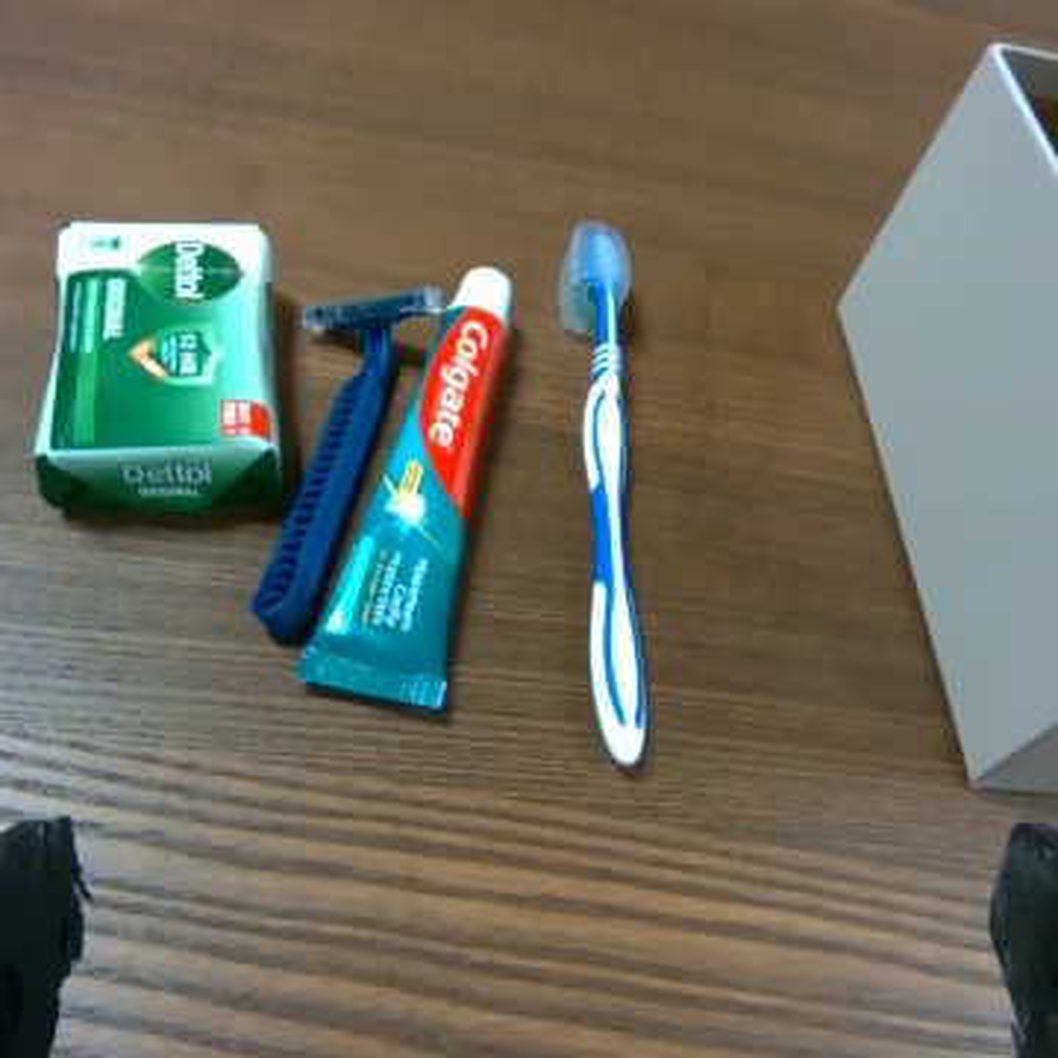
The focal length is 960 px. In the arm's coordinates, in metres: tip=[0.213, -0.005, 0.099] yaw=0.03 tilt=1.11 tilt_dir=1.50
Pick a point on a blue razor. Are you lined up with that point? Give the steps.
Blue razor: at (289, 598)
Where the gripper would land if it went straight down: (421, 1052)
Gap right in the image ~ -0.040 m
Gap up in the image ~ 0.093 m
Image right, in the arm's axes = (cos(yaw), sin(yaw)) = (cos(0.03), sin(0.03)) = (1.000, 0.030)
Image up, in the arm's axes = (-sin(yaw), cos(yaw)) = (-0.030, 1.000)
Move = gap right * image right + gap up * image up = -0.040 * (1.000, 0.030) + 0.093 * (-0.030, 1.000) = (-0.043, 0.092) m
Target = tip + move = (0.213, -0.005) + (-0.043, 0.092) = (0.170, 0.087) m
Length of the move = sqrt((-0.043)**2 + 0.092**2) = 0.102 m
Lined up (within 0.02 m)? 0.102 >= 0.02, so no
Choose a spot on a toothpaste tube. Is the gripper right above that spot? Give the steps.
Toothpaste tube: at (374, 659)
Where the gripper would land if it went straight down: (421, 1052)
Gap right in the image ~ -0.019 m
Gap up in the image ~ 0.081 m
Image right, in the arm's axes = (cos(yaw), sin(yaw)) = (cos(0.03), sin(0.03)) = (1.000, 0.030)
Image up, in the arm's axes = (-sin(yaw), cos(yaw)) = (-0.030, 1.000)
Move = gap right * image right + gap up * image up = -0.019 * (1.000, 0.030) + 0.081 * (-0.030, 1.000) = (-0.021, 0.080) m
Target = tip + move = (0.213, -0.005) + (-0.021, 0.080) = (0.192, 0.075) m
Length of the move = sqrt((-0.021)**2 + 0.080**2) = 0.083 m
Lined up (within 0.02 m)? 0.083 >= 0.02, so no
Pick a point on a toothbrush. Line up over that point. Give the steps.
Toothbrush: at (595, 274)
Where the gripper would land if it went straight down: (421, 1052)
Gap right in the image ~ 0.036 m
Gap up in the image ~ 0.218 m
Image right, in the arm's axes = (cos(yaw), sin(yaw)) = (cos(0.03), sin(0.03)) = (1.000, 0.030)
Image up, in the arm's axes = (-sin(yaw), cos(yaw)) = (-0.030, 1.000)
Move = gap right * image right + gap up * image up = 0.036 * (1.000, 0.030) + 0.218 * (-0.030, 1.000) = (0.029, 0.219) m
Target = tip + move = (0.213, -0.005) + (0.029, 0.219) = (0.242, 0.214) m
Length of the move = sqrt(0.029**2 + 0.219**2) = 0.221 m
Lined up already (within 0.02 m)? 0.221 >= 0.02, so no
